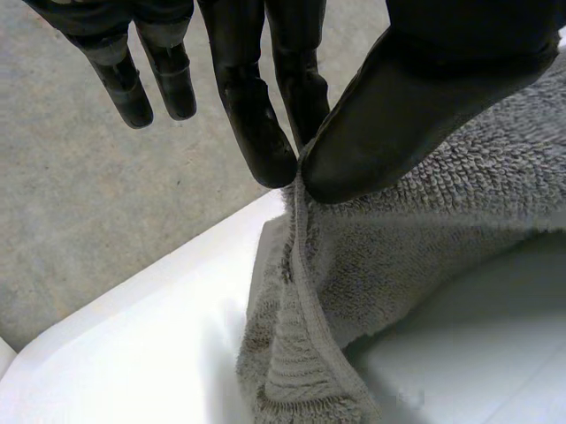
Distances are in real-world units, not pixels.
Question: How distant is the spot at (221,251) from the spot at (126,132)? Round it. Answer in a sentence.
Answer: The actual distance between the spot at (126,132) and the spot at (221,251) is close to 26 centimeters.

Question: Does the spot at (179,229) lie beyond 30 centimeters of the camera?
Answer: yes

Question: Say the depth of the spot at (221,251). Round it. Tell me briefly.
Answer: The spot at (221,251) is at a depth of 50 centimeters.

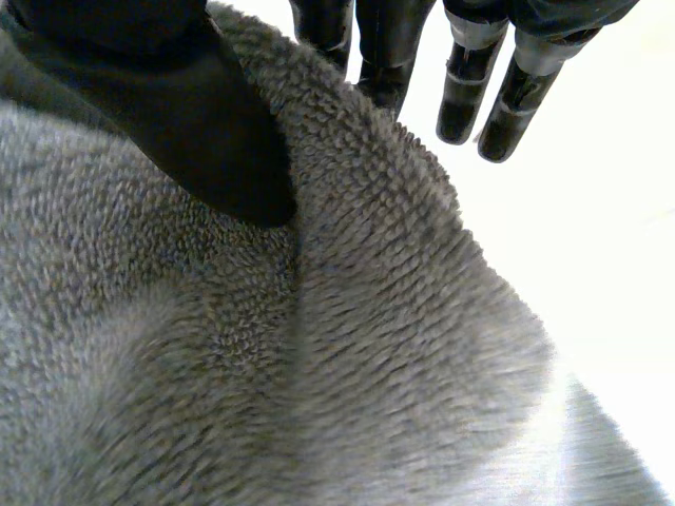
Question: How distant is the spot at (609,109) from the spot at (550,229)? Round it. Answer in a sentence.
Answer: The actual distance between the spot at (550,229) and the spot at (609,109) is close to 21 centimeters.

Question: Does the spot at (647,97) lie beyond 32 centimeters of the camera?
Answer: yes

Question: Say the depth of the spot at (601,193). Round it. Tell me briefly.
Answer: The spot at (601,193) is at a depth of 61 centimeters.

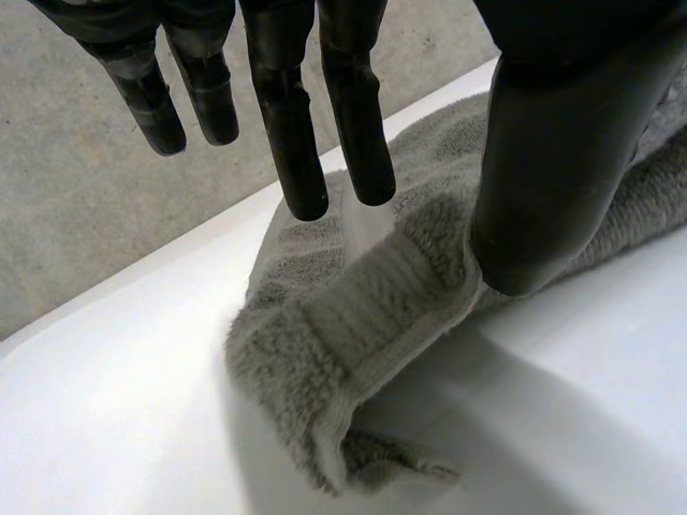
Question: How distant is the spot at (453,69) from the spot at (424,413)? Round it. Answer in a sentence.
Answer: The actual distance between the spot at (424,413) and the spot at (453,69) is close to 70 centimeters.

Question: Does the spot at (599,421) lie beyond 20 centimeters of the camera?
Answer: no

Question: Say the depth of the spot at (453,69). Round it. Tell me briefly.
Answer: The spot at (453,69) is at a depth of 71 centimeters.

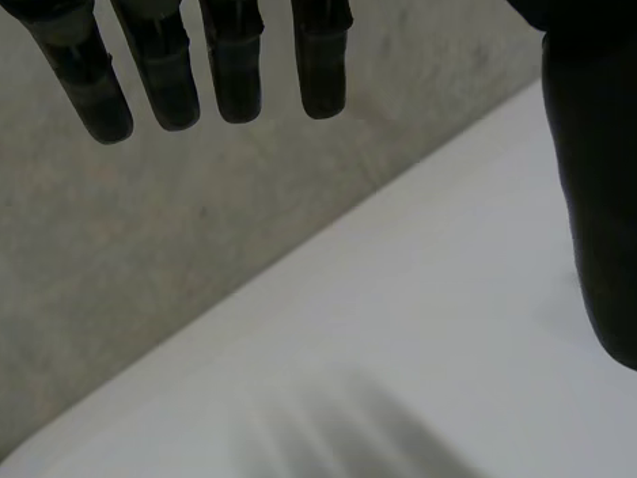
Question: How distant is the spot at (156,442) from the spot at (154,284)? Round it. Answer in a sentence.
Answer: The actual distance between the spot at (154,284) and the spot at (156,442) is close to 25 centimeters.

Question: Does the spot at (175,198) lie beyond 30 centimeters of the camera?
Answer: yes

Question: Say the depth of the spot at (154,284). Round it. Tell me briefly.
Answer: The spot at (154,284) is at a depth of 62 centimeters.

